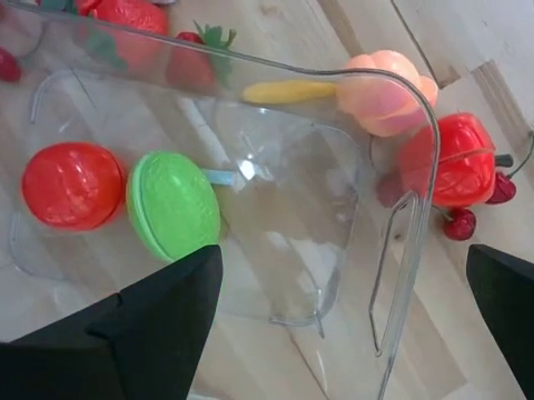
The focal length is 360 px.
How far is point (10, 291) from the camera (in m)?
0.25
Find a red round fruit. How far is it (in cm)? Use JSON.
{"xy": [73, 179], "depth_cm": 20.2}
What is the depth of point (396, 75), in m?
0.21
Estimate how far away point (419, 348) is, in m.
0.27
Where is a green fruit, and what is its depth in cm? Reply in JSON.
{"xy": [172, 205], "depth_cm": 21.0}
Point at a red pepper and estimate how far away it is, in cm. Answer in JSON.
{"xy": [464, 185], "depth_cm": 21.2}
